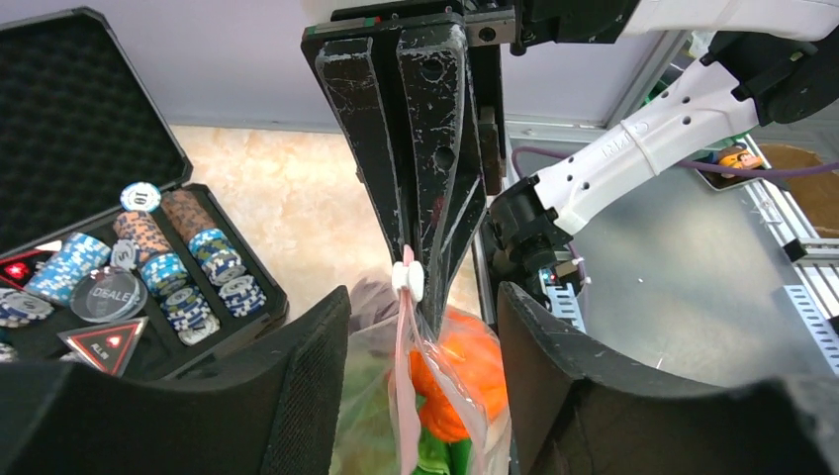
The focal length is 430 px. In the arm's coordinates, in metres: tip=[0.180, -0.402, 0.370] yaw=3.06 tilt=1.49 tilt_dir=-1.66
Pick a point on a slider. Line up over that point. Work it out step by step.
Slider: at (408, 280)
Going straight down, the gripper lands at: (418, 329)
Offset right in the picture ≈ -0.006 m
Offset up in the picture ≈ 0.014 m
Picture right, in the arm's axes = (cos(yaw), sin(yaw)) = (cos(3.06), sin(3.06)) = (-0.997, 0.082)
Picture up, in the arm's axes = (-sin(yaw), cos(yaw)) = (-0.082, -0.997)
Move = offset right × picture right + offset up × picture up = -0.006 × (-0.997, 0.082) + 0.014 × (-0.082, -0.997) = (0.005, -0.014) m
Goal = tip + move = (0.180, -0.402) + (0.005, -0.014) = (0.185, -0.416) m
Length of the move = √(0.005² + (-0.014)²) = 0.015 m
Lined up already (within 0.02 m)? 0.015 < 0.02, so yes
